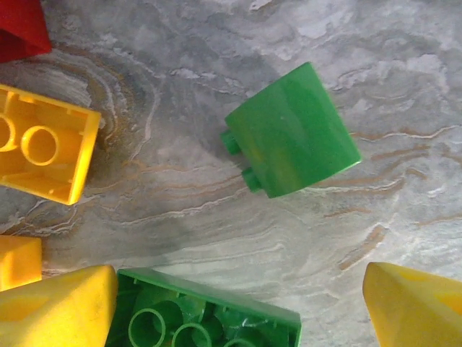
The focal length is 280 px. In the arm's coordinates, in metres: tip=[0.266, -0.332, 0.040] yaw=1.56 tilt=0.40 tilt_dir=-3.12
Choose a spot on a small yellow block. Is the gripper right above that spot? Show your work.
Small yellow block: at (19, 252)
Where the gripper would land: (239, 257)
Offset right in the picture ~ -0.080 m
Offset up in the picture ~ 0.006 m
Picture right, in the arm's axes = (cos(yaw), sin(yaw)) = (cos(1.56), sin(1.56)) = (0.011, 1.000)
Picture up, in the arm's axes = (-sin(yaw), cos(yaw)) = (-1.000, 0.011)
Move = offset right * picture right + offset up * picture up = -0.080 * (0.011, 1.000) + 0.006 * (-1.000, 0.011) = (-0.007, -0.080) m
Target = tip + move = (0.266, -0.332) + (-0.007, -0.080) = (0.259, -0.412) m
Distance to move = sqrt((-0.007)**2 + (-0.080)**2) = 0.080 m
Lined up (within 0.02 m)? 0.080 >= 0.02, so no
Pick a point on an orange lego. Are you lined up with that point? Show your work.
Orange lego: at (47, 134)
Where the gripper would land: (239, 257)
Offset right in the picture ~ -0.064 m
Offset up in the picture ~ 0.048 m
Picture right, in the arm's axes = (cos(yaw), sin(yaw)) = (cos(1.56), sin(1.56)) = (0.011, 1.000)
Picture up, in the arm's axes = (-sin(yaw), cos(yaw)) = (-1.000, 0.011)
Move = offset right * picture right + offset up * picture up = -0.064 * (0.011, 1.000) + 0.048 * (-1.000, 0.011) = (-0.049, -0.063) m
Target = tip + move = (0.266, -0.332) + (-0.049, -0.063) = (0.217, -0.395) m
Distance to move = sqrt((-0.049)**2 + (-0.063)**2) = 0.080 m
Lined up (within 0.02 m)? 0.080 >= 0.02, so no
